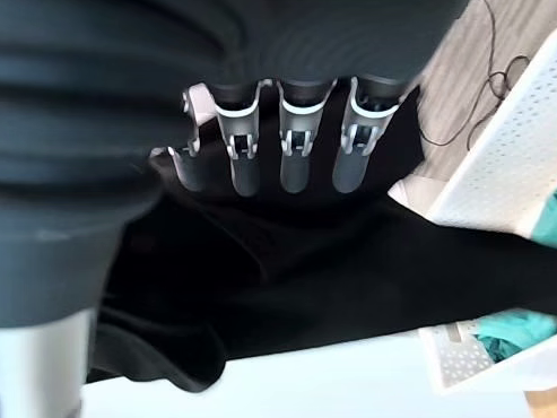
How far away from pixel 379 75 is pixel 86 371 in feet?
0.428

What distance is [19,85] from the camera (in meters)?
0.053

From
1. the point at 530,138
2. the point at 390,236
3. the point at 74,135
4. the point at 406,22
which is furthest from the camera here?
the point at 530,138

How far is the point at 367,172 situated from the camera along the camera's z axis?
26.3 cm

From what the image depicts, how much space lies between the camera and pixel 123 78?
0.198 feet

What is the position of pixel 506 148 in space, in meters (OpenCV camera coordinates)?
(0.271, -0.070, 0.468)

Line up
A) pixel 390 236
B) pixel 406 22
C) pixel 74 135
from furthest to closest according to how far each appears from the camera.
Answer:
pixel 390 236, pixel 406 22, pixel 74 135

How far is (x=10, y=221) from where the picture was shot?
6.0 centimetres

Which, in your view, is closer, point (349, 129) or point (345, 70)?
point (345, 70)

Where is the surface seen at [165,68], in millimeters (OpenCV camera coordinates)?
(-20, -25, 65)

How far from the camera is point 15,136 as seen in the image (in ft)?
0.181

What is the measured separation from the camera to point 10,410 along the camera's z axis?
91 millimetres

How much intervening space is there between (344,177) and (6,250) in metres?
0.135

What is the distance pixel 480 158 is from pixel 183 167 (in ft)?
1.460

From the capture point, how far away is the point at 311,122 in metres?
0.139

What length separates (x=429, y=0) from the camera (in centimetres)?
8.0

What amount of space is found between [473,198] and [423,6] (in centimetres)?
51.2

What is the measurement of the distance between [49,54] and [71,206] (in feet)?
0.085

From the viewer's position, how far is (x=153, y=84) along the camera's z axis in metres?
0.065

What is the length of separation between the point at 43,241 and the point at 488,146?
19.85 inches

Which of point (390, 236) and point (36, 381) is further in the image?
point (390, 236)

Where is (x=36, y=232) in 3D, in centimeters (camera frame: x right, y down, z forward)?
(-4.6, 0.4, 6.4)

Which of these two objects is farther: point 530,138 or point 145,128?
point 530,138
